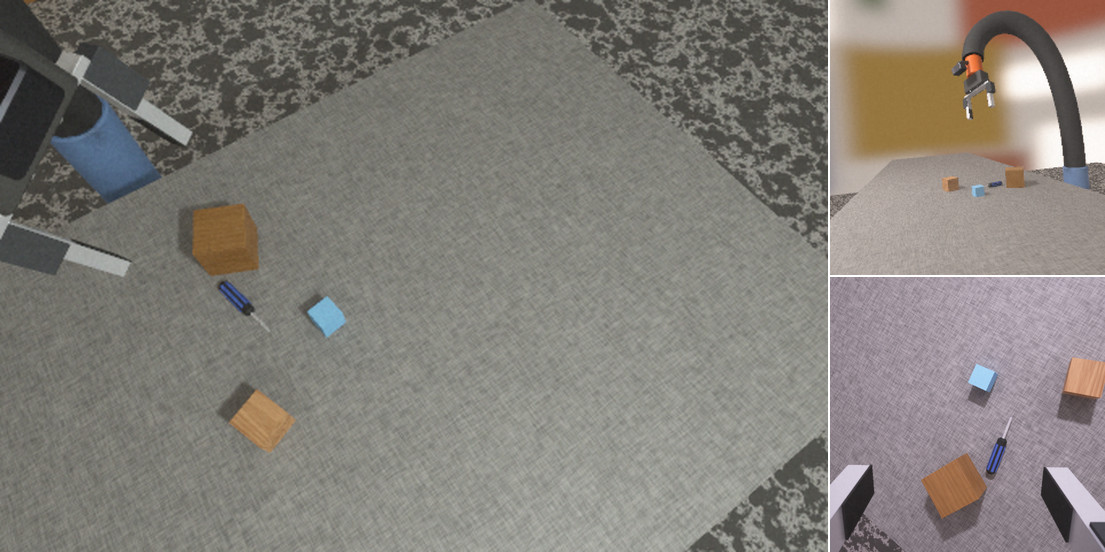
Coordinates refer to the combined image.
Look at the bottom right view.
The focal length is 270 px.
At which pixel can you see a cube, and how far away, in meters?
(983, 378), 0.354 meters

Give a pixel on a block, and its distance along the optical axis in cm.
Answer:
(954, 485), 33.6 cm

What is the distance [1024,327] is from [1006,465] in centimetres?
18.9

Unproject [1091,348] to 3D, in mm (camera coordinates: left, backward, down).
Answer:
(-156, -345, -82)

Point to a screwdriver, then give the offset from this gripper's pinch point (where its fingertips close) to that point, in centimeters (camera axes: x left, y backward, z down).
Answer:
[998, 452], offset (-4.6, -22.4, 1.6)

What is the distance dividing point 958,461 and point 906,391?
146 millimetres

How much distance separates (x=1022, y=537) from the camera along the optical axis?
37.0 centimetres

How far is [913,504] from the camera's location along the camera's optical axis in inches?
16.24

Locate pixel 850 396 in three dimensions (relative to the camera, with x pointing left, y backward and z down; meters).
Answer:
(0.194, -0.441, -0.030)

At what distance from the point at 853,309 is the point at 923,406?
0.663 feet

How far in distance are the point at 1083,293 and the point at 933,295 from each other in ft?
0.674

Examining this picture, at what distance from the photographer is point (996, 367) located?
14.83 inches

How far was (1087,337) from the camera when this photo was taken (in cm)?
34.6

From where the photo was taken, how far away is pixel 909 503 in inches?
16.31

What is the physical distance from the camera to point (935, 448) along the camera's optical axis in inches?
15.83

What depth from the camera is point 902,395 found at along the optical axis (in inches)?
16.36

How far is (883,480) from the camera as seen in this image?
0.426 metres
